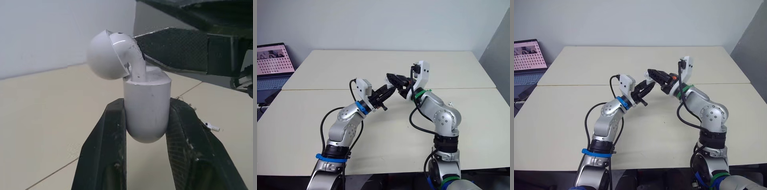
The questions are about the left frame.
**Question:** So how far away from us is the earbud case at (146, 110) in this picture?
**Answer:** 0.076 metres.

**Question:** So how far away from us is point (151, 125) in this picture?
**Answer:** 0.078 metres.

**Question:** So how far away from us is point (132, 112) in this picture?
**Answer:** 0.079 metres.

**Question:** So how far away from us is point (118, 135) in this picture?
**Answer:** 0.066 metres.

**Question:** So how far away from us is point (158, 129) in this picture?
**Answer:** 0.079 metres.

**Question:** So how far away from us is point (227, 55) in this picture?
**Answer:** 0.101 metres.

